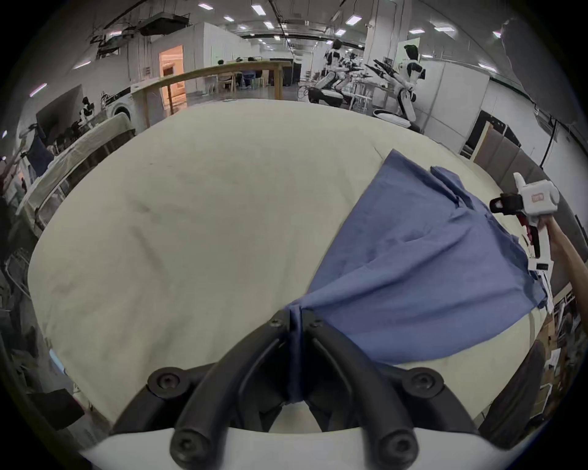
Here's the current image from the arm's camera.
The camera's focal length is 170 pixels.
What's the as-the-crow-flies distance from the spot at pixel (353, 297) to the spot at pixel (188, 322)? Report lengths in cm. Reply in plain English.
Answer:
Straight line: 13.0 cm.
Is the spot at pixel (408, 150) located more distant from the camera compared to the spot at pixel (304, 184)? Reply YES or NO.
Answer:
YES
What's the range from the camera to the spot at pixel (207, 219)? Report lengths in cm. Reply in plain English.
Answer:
It's 17.3 cm away.
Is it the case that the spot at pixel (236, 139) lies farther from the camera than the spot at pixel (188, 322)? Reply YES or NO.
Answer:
YES
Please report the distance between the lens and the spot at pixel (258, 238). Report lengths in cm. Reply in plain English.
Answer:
I'd say 16.3 cm.
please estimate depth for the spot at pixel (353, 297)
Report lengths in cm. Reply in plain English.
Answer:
Somewhere near 12.8 cm.
